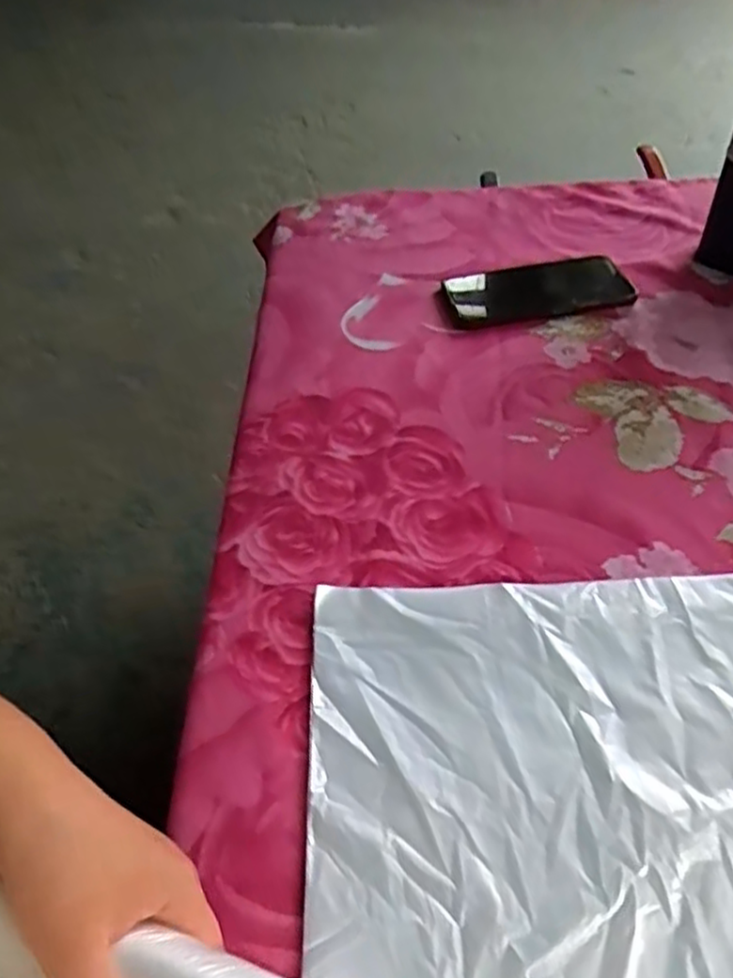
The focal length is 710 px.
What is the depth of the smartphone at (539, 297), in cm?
63.5
